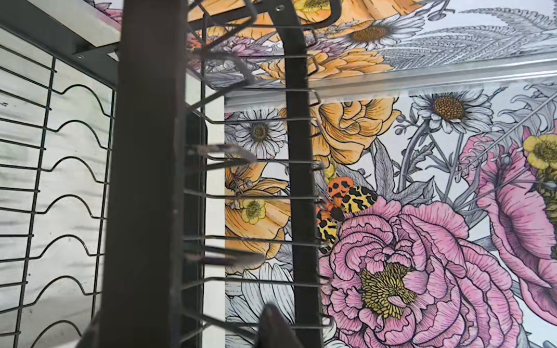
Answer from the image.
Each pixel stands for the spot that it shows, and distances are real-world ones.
As the crow flies, pixel (455, 221) to pixel (318, 124) is 29.1 cm.
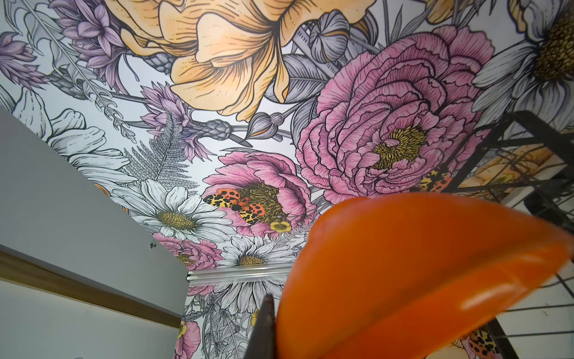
As the crow flies, pixel (53, 329) to pixel (215, 107) is 179.0 cm.
